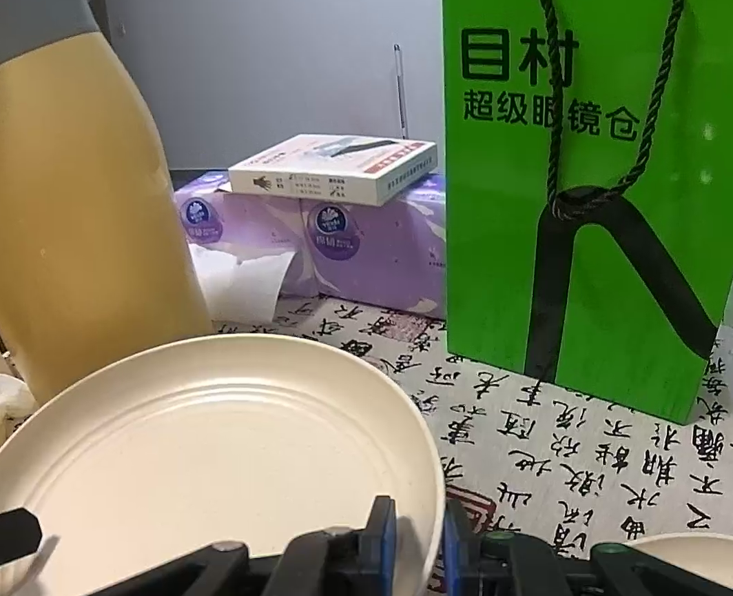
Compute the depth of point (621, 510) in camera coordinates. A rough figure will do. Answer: About 23cm
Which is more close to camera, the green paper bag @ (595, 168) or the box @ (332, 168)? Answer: The green paper bag
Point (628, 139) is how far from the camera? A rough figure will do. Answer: About 23cm
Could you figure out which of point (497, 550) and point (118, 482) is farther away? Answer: Point (118, 482)
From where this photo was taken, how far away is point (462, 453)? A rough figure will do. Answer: About 28cm
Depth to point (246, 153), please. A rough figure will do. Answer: About 333cm
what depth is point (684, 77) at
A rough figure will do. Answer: About 20cm
